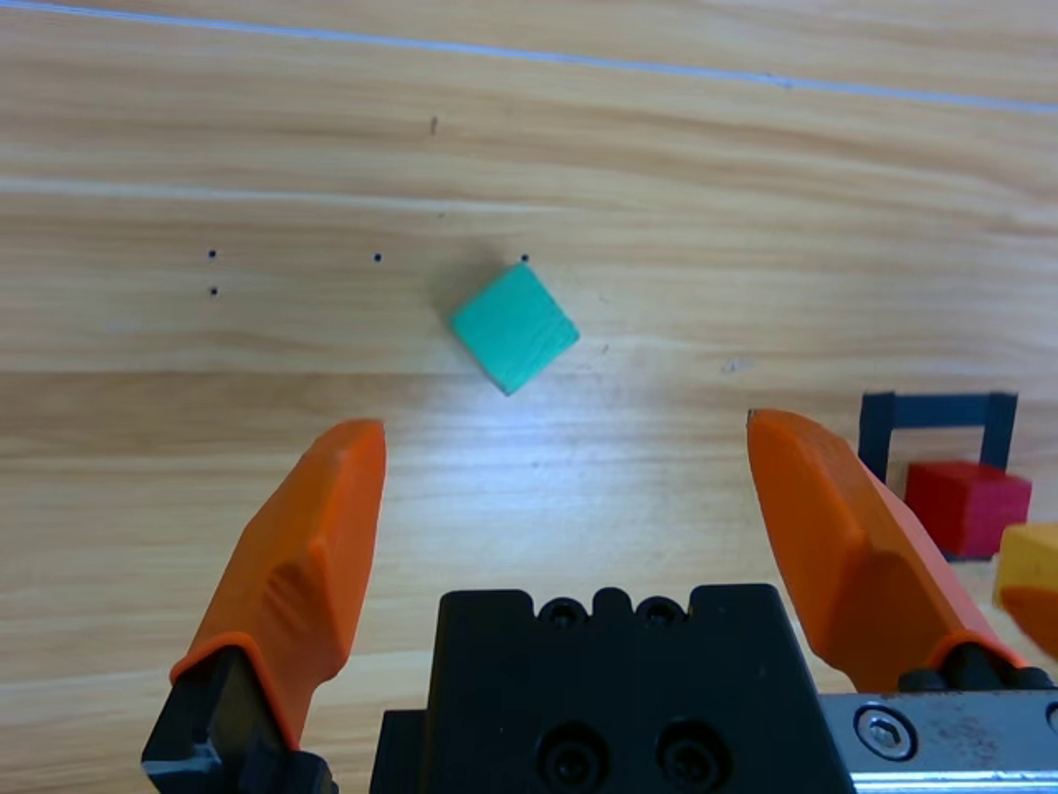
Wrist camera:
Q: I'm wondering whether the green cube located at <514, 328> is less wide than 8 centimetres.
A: Yes
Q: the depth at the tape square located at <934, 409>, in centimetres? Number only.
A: 36.2
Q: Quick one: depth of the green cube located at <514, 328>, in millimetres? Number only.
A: 268
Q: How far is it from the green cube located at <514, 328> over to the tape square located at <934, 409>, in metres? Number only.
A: 0.254
